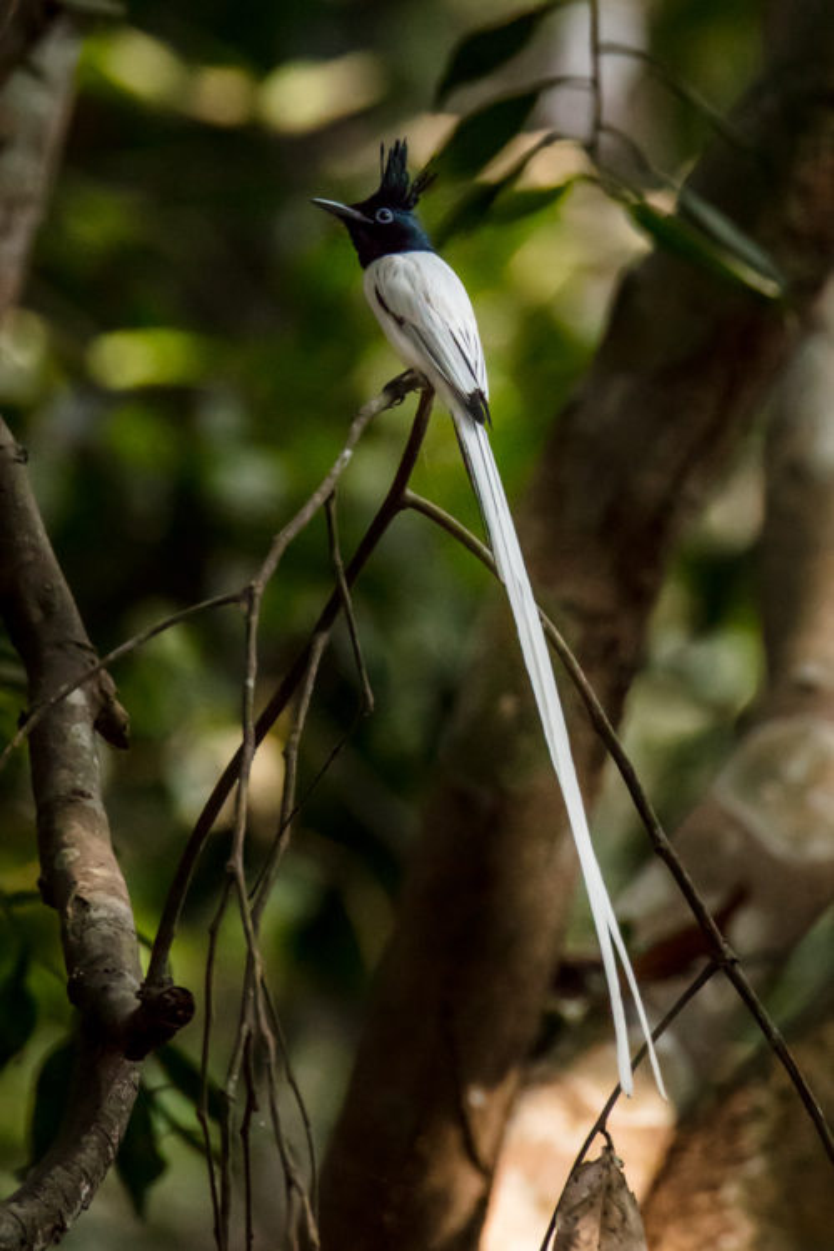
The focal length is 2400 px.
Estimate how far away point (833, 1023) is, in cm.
142.1
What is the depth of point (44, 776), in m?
0.980
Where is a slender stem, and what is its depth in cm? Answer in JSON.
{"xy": [282, 696], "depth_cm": 91.8}
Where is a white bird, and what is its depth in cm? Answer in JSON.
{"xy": [461, 387], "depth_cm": 96.1}
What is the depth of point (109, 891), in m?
0.916
